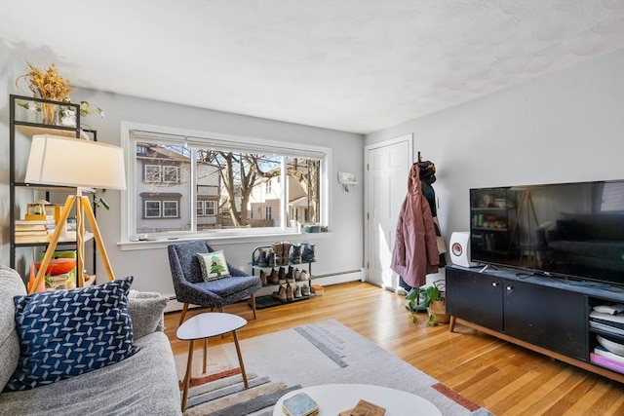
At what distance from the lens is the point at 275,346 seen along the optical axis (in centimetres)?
240

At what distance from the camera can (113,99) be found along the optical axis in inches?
115

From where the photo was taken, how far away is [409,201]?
3156 mm

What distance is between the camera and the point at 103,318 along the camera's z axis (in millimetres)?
1417

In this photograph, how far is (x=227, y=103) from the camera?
10.5 feet

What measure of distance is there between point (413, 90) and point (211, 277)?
2.75m

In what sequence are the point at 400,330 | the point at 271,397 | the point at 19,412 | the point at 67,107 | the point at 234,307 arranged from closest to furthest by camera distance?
the point at 19,412 → the point at 271,397 → the point at 67,107 → the point at 400,330 → the point at 234,307

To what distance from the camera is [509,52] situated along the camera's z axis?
213 centimetres

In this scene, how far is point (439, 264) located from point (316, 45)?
7.98 ft

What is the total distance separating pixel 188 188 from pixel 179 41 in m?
1.75

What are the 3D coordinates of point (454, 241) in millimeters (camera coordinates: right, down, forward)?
(1398, 324, 2842)

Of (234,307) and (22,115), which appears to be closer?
(22,115)

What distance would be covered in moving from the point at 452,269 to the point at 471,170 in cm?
110

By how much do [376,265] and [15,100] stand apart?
4.12 m

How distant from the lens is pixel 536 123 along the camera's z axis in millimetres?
2564

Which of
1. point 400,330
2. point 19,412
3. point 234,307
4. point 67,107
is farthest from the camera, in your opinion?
point 234,307

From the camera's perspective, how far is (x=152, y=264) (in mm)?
3104

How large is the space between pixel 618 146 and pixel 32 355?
3724 mm

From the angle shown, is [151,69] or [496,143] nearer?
[151,69]

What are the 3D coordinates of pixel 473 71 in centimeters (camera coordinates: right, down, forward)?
(135, -115, 244)

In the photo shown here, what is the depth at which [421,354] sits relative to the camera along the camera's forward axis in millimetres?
2293

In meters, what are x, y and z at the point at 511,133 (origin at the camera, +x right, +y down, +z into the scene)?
(1.88, -0.70, 2.74)

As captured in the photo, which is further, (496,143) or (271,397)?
(496,143)
